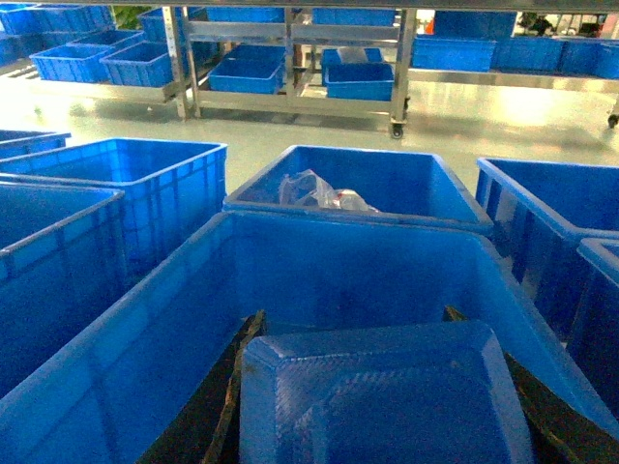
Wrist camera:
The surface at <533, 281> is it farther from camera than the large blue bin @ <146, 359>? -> Yes.
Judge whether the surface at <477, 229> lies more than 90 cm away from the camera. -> No.
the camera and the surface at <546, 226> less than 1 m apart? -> Yes.
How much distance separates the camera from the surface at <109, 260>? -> 0.531 m.
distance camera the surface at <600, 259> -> 0.397 m.
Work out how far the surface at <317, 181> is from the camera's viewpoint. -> 0.723 m.
